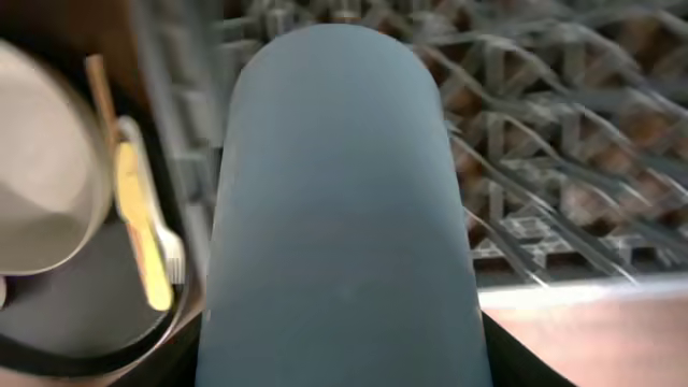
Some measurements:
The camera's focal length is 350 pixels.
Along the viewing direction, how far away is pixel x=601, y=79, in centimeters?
Around 25.2 centimeters.

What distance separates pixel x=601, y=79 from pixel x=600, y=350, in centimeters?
Approximately 26.0 centimeters.

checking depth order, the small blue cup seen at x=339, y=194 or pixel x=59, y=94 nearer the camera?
The small blue cup seen at x=339, y=194.

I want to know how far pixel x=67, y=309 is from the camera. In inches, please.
Somewhere near 14.8 inches.

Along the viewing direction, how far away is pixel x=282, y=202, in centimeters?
I'd estimate 6.9 centimeters.

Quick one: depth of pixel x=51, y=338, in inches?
The depth is 15.4 inches.

